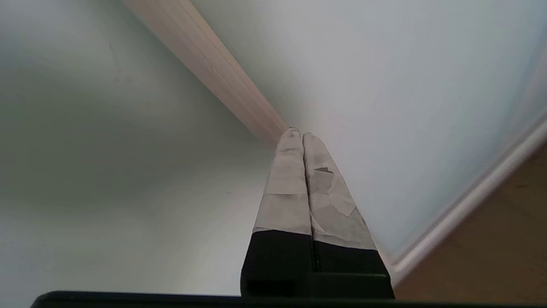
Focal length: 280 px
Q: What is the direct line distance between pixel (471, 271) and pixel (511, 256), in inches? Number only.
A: 4.6
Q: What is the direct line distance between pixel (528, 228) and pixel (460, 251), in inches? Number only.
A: 8.0
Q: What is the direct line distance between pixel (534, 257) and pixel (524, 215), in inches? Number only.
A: 4.8
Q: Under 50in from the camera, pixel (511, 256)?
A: yep
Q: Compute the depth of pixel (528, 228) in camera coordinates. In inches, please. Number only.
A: 32.1
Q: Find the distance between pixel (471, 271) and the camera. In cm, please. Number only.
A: 80.9
